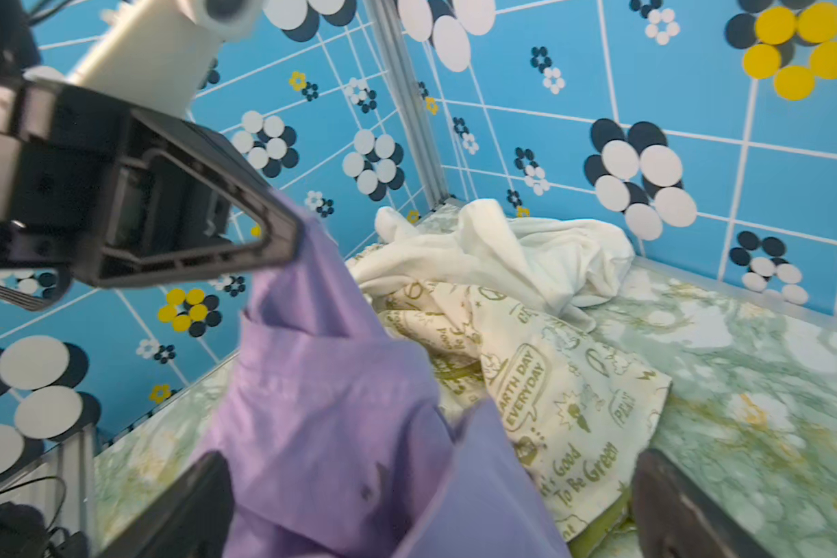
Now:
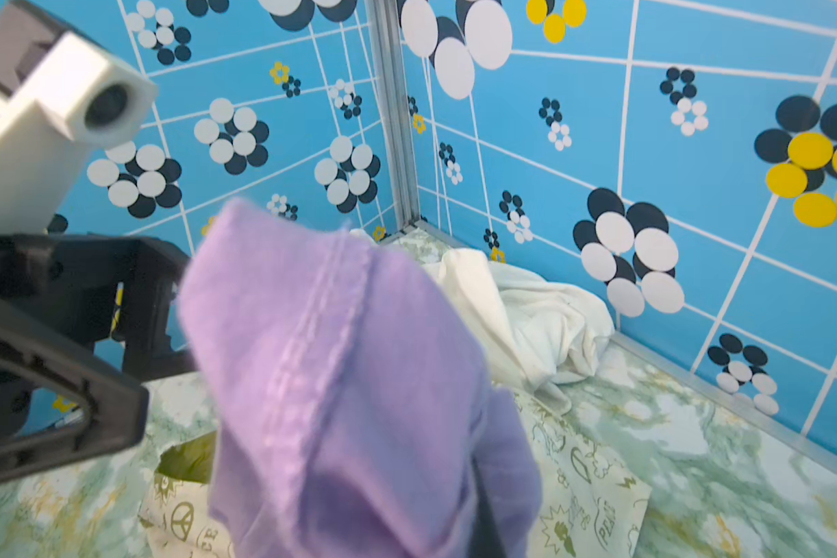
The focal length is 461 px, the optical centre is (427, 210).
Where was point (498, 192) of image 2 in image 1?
[512, 151]
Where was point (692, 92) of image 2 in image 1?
[658, 2]
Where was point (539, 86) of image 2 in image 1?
[526, 38]
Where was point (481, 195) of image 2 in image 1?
[497, 158]
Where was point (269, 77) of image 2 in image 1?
[289, 86]
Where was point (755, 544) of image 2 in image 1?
[781, 413]
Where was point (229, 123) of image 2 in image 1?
[261, 131]
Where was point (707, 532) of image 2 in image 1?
[732, 409]
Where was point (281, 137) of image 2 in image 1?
[307, 138]
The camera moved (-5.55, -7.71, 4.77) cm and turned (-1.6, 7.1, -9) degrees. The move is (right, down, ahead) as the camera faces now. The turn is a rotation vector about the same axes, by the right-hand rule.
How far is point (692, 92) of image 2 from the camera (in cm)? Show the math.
In image 1: (658, 2)
Lens distortion: small, but non-square pixels can throw off triangulation
Estimated depth ≈ 48.4 cm
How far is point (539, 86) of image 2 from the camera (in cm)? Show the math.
In image 1: (526, 38)
Lens distortion: small, but non-square pixels can throw off triangulation
Estimated depth ≈ 62.9 cm
